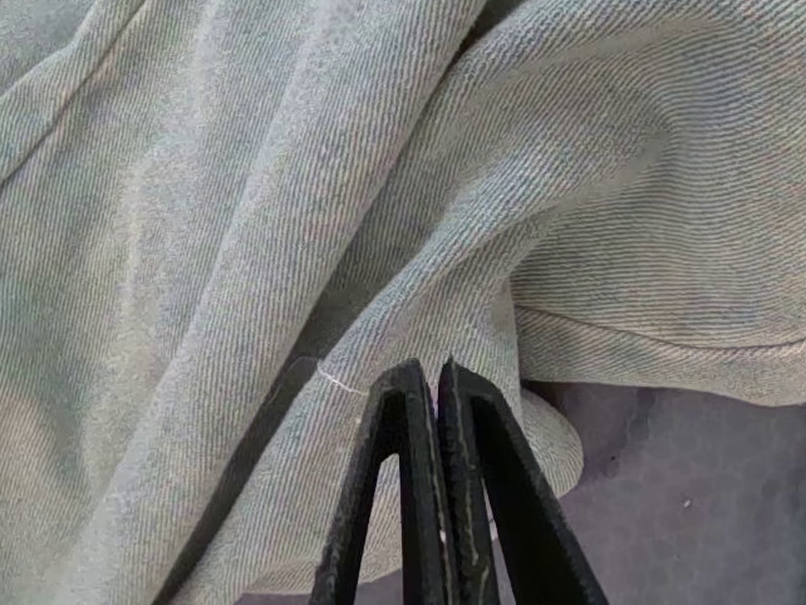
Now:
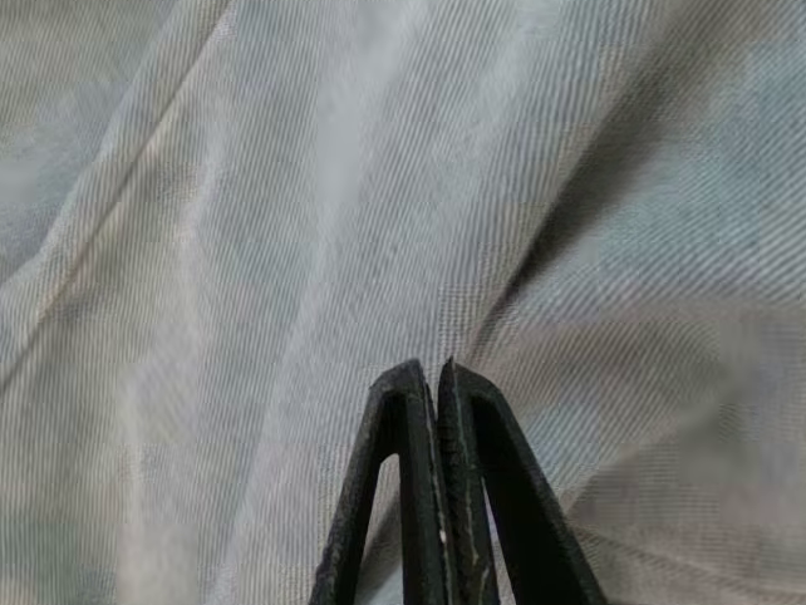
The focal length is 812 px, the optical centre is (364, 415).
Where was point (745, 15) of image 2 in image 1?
out of view
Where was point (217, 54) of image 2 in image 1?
out of view
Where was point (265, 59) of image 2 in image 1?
out of view
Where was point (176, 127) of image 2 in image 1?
out of view
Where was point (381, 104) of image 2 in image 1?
out of view
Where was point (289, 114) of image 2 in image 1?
out of view
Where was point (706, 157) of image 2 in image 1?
out of view
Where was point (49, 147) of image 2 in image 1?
out of view
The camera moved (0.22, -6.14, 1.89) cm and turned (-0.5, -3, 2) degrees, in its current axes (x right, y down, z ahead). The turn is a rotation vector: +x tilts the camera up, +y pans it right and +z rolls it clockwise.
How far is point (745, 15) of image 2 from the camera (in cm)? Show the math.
Same point in image 1: out of view, so can't triangulate
Estimated depth ≈ 13.7 cm
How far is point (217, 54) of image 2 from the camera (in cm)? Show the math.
Same point in image 1: out of view, so can't triangulate
Estimated depth ≈ 19.4 cm
